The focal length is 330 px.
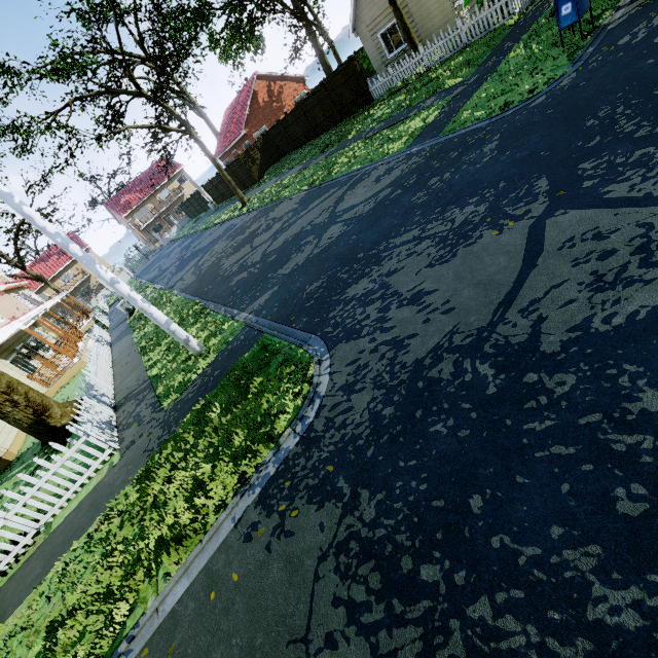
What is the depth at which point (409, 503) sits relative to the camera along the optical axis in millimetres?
2932

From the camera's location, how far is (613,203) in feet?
12.7

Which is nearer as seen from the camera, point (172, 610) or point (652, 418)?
point (652, 418)

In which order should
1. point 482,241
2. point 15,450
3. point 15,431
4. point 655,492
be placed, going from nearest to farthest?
point 655,492
point 482,241
point 15,450
point 15,431

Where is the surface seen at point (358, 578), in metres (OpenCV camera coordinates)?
(0.25, 2.10, 2.77)

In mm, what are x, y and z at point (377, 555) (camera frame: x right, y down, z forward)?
(415, 1927, 2797)

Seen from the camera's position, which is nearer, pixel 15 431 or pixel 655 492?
pixel 655 492

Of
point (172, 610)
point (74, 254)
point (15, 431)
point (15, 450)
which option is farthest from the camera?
point (15, 431)

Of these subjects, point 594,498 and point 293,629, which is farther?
point 293,629

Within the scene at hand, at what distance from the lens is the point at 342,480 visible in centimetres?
350

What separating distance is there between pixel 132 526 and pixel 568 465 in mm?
5883

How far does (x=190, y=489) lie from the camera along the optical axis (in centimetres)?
484

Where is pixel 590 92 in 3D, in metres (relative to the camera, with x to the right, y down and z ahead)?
(4.68, -4.24, 5.89)

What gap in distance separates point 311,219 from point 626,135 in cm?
818

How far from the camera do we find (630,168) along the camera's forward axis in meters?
4.07

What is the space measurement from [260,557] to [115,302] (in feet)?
118

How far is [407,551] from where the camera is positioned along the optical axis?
8.80 feet

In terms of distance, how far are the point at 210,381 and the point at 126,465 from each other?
2.28 metres

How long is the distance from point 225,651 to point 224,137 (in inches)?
1840

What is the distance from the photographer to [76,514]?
6488mm

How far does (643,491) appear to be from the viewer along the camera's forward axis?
212 centimetres

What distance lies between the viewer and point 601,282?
129 inches

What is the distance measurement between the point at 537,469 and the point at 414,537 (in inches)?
43.9
